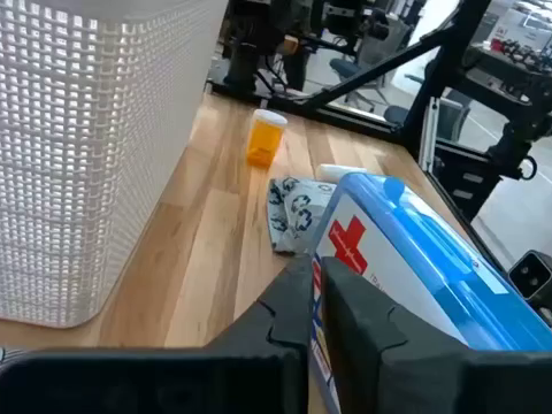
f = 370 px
Out of the point at 146,89 and the point at 347,20, closest to the camera is the point at 146,89.
Out of the point at 352,235 and the point at 482,67, closest to the camera is the point at 352,235.
Out of the point at 193,71 and the point at 339,189, closest to the camera is the point at 339,189.
From the viewpoint of this photo, the point at 202,286 is 308 mm away.
